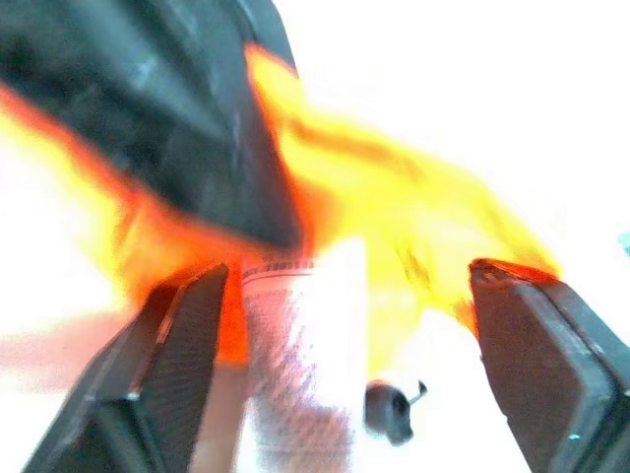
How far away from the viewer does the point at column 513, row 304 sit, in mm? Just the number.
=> 76
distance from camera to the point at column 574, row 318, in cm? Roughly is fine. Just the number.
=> 7
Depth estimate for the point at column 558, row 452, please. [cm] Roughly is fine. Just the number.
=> 6
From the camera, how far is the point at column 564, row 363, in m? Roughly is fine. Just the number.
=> 0.06
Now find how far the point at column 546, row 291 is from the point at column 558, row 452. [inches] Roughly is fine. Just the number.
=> 1
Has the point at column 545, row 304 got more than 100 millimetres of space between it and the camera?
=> no
